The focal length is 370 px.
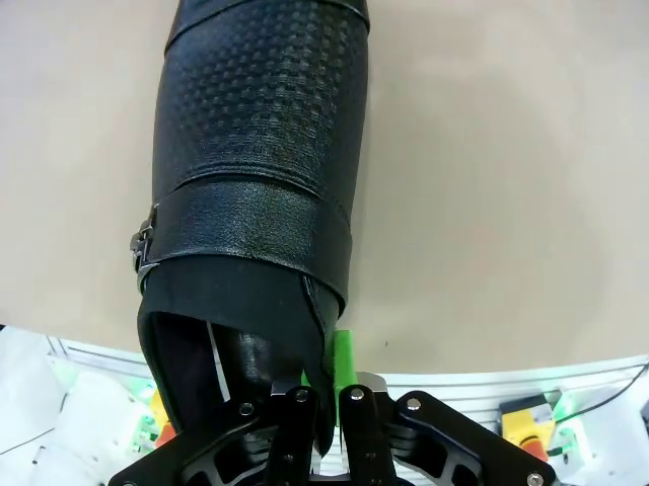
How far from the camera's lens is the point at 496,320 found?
0.709 ft

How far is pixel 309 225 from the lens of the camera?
0.380 feet

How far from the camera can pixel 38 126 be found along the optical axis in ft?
0.565

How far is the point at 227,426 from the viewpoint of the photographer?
9.6 cm

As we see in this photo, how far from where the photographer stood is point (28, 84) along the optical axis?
6.24 inches

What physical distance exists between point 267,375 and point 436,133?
0.135 meters

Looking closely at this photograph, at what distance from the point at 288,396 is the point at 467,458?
58 mm

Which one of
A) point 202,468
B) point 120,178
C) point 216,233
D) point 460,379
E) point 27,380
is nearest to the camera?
point 202,468

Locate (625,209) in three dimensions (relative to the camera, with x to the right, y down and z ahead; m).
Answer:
(0.183, -0.025, 0.170)

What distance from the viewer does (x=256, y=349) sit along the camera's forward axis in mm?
150

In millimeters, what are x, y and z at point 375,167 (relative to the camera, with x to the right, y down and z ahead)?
(25, -40, 176)

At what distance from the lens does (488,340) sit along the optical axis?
22.5cm

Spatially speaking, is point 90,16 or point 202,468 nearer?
point 202,468

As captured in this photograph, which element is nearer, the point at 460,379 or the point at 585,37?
the point at 585,37

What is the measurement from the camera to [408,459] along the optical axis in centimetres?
10.3

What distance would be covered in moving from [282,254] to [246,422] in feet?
0.169

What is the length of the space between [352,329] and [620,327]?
0.689 feet

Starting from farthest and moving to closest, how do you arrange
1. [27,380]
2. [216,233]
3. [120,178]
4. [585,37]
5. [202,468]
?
[27,380] → [120,178] → [585,37] → [216,233] → [202,468]

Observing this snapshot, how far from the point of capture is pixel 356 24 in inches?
5.14

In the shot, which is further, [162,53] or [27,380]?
[27,380]

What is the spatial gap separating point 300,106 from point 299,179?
27mm

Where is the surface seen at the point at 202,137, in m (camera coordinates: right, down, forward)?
(-0.043, -0.040, 0.120)

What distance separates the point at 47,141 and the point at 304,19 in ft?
0.580
